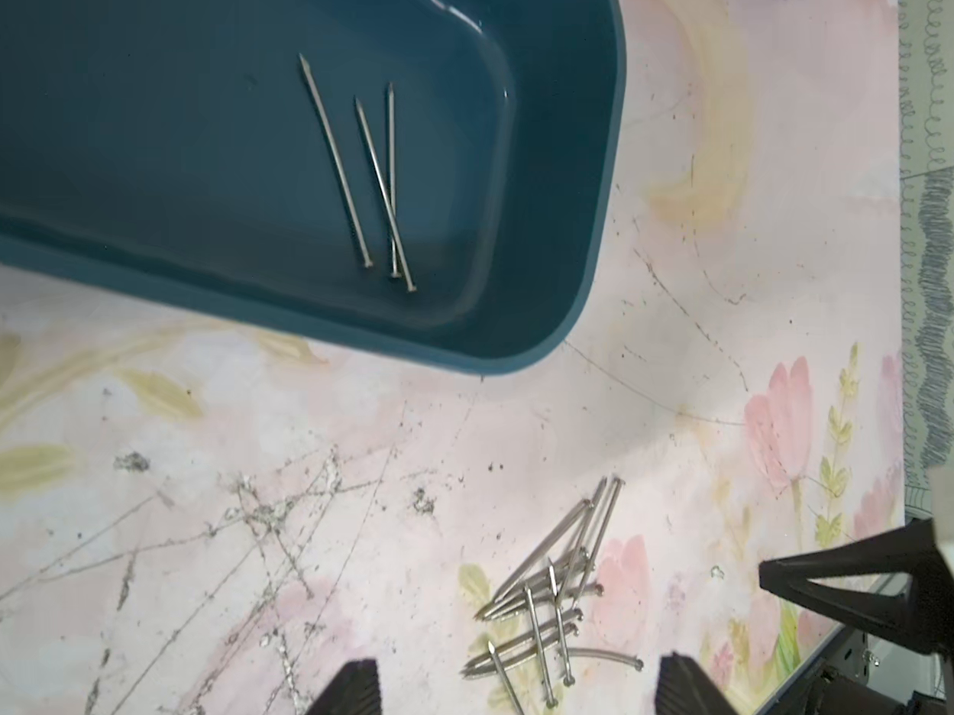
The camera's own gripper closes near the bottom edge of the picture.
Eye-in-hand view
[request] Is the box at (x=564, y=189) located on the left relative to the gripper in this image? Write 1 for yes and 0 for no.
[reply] 0
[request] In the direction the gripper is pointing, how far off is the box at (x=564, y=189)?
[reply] Estimated 16.8 centimeters.
